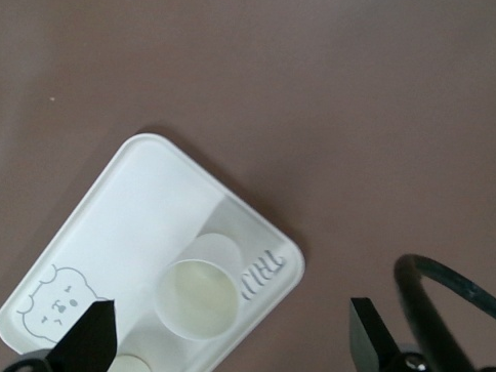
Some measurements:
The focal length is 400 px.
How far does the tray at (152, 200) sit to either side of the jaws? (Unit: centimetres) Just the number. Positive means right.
-9.4
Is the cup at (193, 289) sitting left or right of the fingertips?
left
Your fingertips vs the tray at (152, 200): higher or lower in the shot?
lower
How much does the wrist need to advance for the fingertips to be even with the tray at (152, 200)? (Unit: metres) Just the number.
0.237
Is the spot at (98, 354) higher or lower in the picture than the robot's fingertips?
lower
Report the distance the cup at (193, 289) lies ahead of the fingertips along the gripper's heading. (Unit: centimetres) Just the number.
18.4
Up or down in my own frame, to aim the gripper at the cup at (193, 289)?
down
